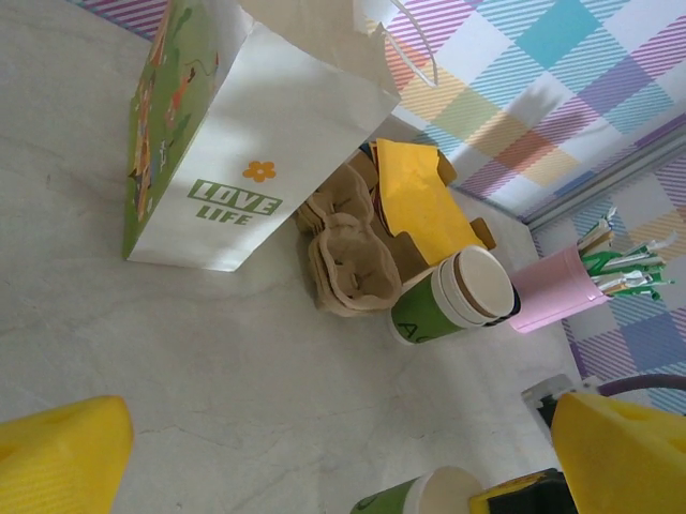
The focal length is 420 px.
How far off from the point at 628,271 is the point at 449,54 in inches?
16.04

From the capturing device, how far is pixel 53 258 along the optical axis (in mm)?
356

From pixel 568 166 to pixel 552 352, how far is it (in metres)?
0.386

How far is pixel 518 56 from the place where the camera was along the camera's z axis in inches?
25.08

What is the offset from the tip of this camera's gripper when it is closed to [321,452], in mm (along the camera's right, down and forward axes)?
(-17, 158, 325)

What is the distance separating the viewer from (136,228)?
1.208 feet

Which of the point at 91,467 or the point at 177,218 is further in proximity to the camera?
the point at 177,218

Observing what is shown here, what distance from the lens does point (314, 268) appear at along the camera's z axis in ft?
1.537

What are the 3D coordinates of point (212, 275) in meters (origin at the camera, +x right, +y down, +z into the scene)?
(-0.129, 0.018, 0.439)

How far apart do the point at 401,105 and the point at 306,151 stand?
1.477 feet

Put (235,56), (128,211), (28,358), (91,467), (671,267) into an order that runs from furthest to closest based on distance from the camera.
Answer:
(671,267) > (128,211) > (28,358) > (235,56) > (91,467)

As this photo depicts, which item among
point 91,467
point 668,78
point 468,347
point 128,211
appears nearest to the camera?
point 91,467

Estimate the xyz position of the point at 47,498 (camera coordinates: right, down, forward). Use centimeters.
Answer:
(-4.8, 4.0, 6.9)

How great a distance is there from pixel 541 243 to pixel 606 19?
502 mm

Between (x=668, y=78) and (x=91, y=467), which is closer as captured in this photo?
(x=91, y=467)

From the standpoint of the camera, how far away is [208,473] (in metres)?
0.350

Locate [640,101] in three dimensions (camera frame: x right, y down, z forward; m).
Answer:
(0.534, -0.277, 0.732)

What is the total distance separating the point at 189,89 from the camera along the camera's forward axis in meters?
0.297

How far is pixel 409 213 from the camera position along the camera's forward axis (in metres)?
0.639

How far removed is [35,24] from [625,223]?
101.8 cm

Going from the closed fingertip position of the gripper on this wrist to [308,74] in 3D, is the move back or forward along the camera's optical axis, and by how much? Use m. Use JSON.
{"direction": "forward", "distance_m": 0.153}

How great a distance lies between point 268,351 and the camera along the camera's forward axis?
0.435 metres

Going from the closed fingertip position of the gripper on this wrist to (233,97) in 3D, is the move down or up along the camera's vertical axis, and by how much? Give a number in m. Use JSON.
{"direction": "up", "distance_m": 0.132}

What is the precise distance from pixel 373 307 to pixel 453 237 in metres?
0.267

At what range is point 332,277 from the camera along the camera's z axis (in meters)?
0.448

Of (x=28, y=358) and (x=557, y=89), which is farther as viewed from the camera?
(x=557, y=89)

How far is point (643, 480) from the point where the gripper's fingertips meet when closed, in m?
0.055
